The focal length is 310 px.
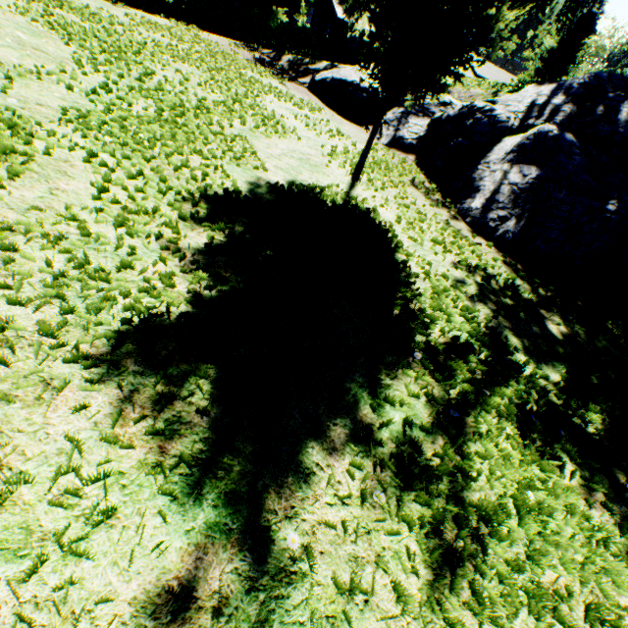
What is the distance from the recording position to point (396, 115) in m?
8.90

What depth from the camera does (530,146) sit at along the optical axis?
597cm

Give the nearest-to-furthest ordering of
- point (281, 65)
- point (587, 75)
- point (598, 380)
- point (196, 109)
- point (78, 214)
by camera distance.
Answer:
1. point (78, 214)
2. point (598, 380)
3. point (196, 109)
4. point (587, 75)
5. point (281, 65)

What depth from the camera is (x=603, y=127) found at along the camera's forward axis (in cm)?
596

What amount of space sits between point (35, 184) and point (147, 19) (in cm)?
1247

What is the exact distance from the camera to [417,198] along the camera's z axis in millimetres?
6293

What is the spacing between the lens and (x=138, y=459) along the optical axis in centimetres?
159

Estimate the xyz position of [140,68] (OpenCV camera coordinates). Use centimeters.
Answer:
(-354, -503, 642)

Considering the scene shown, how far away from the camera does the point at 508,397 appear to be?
285cm

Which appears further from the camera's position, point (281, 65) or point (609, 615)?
point (281, 65)

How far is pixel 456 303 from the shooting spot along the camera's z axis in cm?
382

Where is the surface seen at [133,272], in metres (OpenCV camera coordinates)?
(-1.45, -0.34, 2.52)

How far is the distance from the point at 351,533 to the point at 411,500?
459 millimetres

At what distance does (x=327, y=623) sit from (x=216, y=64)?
12.2 meters

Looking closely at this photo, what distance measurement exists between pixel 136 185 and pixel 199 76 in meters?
6.12

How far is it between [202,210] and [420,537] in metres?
3.50

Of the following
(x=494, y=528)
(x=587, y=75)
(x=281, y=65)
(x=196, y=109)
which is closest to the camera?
(x=494, y=528)

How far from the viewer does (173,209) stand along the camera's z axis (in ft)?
10.7

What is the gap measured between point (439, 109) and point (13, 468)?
1090 centimetres

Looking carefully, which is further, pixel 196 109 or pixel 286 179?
pixel 196 109

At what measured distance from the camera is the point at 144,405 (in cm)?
179

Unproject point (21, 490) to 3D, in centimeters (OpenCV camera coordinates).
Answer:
(-124, 74, 132)

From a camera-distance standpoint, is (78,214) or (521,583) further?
(78,214)
